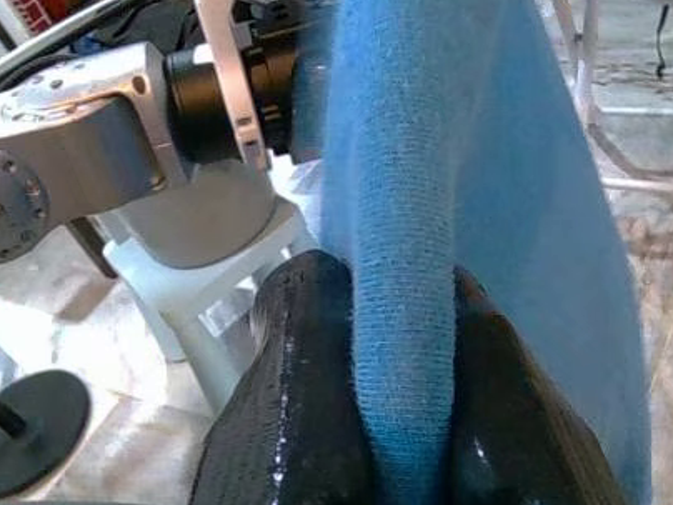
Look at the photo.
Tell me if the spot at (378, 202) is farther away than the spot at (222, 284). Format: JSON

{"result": false}

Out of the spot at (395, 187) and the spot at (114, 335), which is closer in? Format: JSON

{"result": "spot at (395, 187)"}

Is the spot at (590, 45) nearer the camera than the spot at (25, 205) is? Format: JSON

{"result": false}

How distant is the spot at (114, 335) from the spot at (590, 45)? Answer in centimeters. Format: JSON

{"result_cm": 111.1}

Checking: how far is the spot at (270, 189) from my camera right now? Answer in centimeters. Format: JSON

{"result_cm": 111.5}

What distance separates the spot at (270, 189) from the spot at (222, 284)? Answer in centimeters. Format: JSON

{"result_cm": 17.9}

